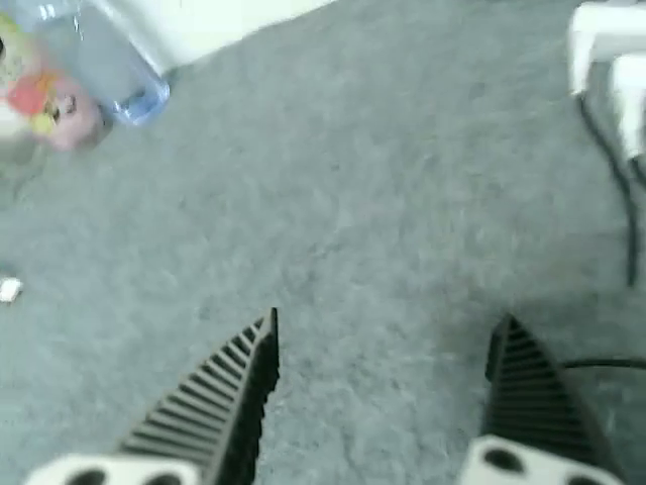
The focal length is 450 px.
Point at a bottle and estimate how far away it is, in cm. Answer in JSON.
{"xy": [77, 30], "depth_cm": 41.9}
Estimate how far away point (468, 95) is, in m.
0.346
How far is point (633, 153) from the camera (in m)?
0.279
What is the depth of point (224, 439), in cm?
7.7
